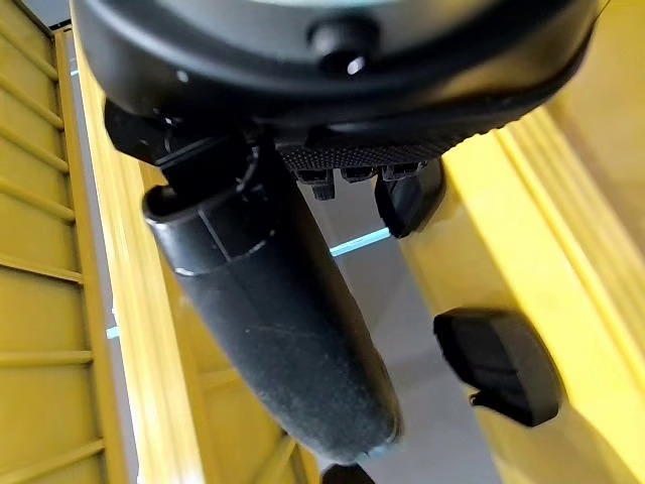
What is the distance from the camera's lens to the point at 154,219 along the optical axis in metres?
0.054

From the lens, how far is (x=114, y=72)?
49 mm

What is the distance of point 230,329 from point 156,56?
4.8 centimetres

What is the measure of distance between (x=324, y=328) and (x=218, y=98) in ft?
0.156

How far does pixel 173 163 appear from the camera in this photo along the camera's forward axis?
0.053 meters

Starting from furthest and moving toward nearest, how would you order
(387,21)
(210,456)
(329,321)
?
(210,456), (329,321), (387,21)

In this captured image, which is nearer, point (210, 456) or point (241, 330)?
point (241, 330)

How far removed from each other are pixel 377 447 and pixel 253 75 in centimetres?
9.2

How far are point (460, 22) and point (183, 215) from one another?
0.052m

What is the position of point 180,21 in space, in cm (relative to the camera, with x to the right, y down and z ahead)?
(-2.0, -3.2, 4.2)

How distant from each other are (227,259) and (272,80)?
0.031 m

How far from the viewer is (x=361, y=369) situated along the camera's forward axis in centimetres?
7.3

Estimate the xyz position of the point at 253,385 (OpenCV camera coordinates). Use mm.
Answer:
(-16, 31, 70)

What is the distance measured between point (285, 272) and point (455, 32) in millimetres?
47

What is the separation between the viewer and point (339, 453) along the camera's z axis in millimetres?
81

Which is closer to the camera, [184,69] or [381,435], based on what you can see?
[184,69]

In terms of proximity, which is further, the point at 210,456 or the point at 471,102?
the point at 210,456

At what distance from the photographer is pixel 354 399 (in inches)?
2.94

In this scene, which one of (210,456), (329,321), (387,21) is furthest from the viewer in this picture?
(210,456)

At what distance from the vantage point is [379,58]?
46mm

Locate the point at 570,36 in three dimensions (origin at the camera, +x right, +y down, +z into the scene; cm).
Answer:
(3.8, -3.3, 4.6)

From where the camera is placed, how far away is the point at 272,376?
0.224 feet

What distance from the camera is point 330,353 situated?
6.8cm
